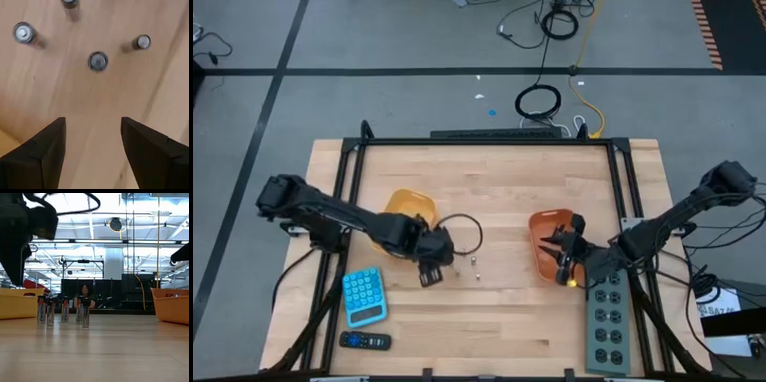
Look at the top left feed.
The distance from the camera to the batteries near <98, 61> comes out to 120 mm.
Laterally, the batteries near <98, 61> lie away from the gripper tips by 4 mm right.
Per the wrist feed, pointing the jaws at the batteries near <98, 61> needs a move up.
